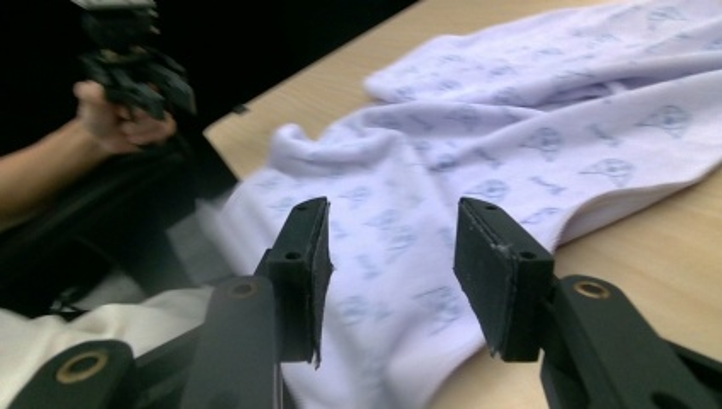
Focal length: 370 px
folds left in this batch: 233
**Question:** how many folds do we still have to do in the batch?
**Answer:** There are 233 folds left in the batch.

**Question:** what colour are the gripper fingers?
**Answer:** Black

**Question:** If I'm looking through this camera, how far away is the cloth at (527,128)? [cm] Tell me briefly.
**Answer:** Roughly 29.8 centimetres.

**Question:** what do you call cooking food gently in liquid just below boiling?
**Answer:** Simmering

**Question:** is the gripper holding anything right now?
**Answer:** No, the jaws are open and nothing is gripped between them.

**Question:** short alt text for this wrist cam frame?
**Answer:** Gripper jaws over patterned fabric on a table

